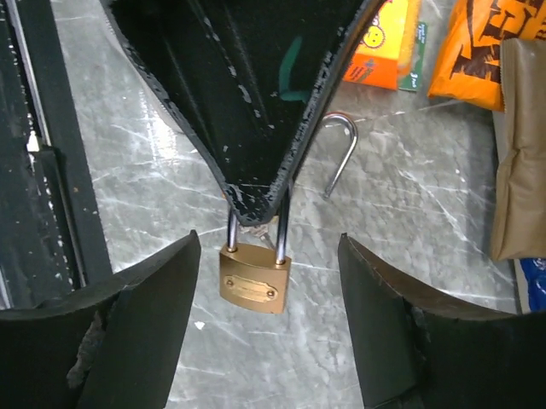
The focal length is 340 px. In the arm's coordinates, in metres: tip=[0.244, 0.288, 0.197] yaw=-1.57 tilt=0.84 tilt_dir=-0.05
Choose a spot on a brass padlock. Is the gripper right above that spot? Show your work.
Brass padlock: pixel (254, 272)
Where the gripper would land: (267, 244)
Gap right in the picture ~ -0.005 m
Gap up in the picture ~ -0.009 m
Picture right, in the arm's axes = (cos(yaw), sin(yaw)) = (cos(-1.57), sin(-1.57)) = (0.001, -1.000)
Picture up, in the arm's axes = (-sin(yaw), cos(yaw)) = (1.000, 0.001)
Move = gap right * picture right + gap up * picture up = -0.005 * (0.001, -1.000) + (-0.009) * (1.000, 0.001) = (-0.009, 0.005) m
Target = tip + move = (0.244, 0.288) + (-0.009, 0.005) = (0.235, 0.293) m
Distance to move = sqrt((-0.009)**2 + 0.005**2) = 0.010 m
Lined up (within 0.02 m)? 0.010 < 0.02, so yes
